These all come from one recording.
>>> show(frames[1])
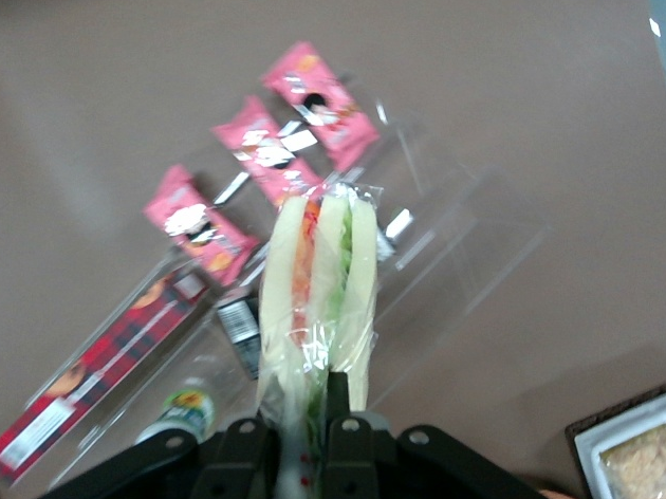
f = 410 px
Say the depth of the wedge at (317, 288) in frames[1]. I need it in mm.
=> 164 mm.
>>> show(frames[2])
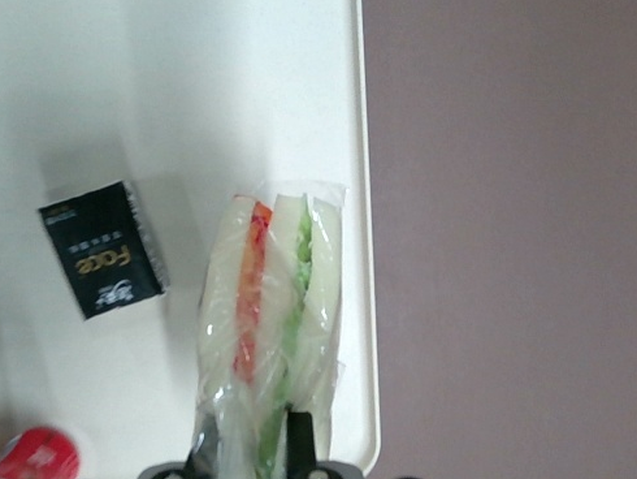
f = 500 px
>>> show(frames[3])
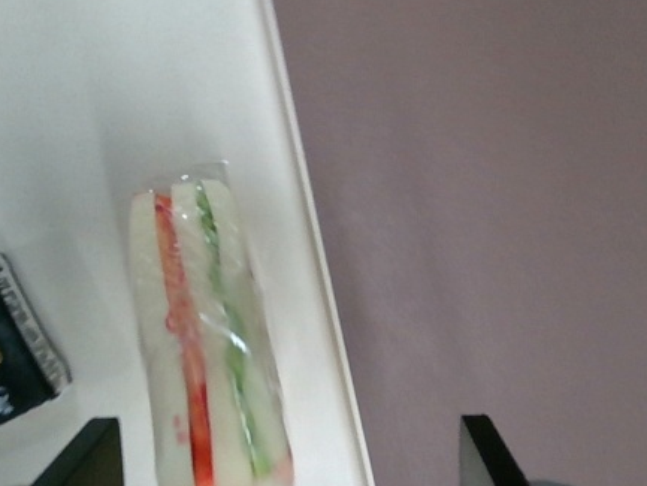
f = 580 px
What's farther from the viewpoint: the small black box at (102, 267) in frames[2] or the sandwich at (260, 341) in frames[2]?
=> The small black box.
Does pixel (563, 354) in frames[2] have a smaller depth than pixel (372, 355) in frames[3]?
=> No.
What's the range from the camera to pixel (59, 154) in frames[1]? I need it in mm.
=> 458 mm.
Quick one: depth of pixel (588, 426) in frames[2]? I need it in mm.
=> 373 mm.
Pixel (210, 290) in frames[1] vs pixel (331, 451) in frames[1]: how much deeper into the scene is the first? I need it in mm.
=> 372 mm.
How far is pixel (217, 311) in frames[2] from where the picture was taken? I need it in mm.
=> 151 mm.
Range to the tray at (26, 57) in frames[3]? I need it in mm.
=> 279 mm.
